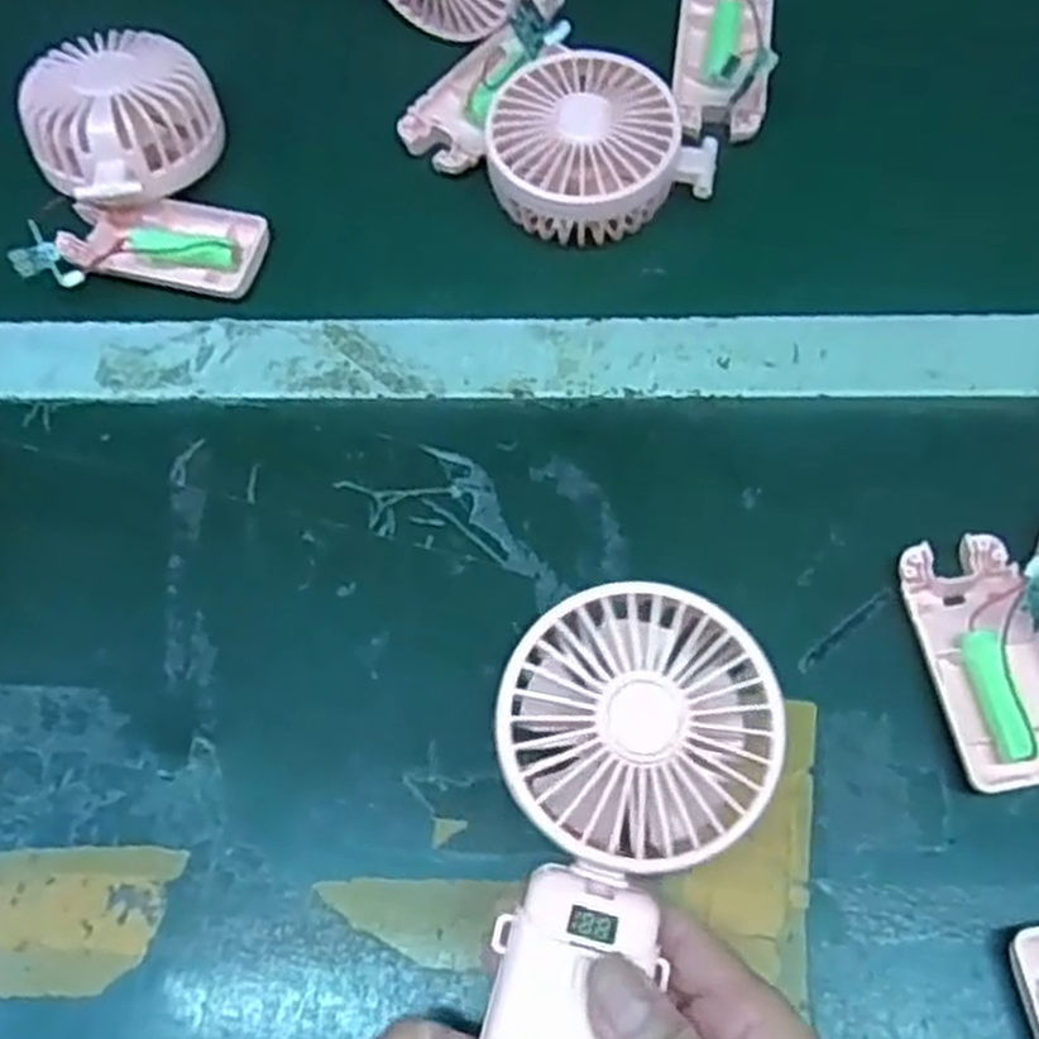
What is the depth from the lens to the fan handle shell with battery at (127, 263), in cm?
47.1
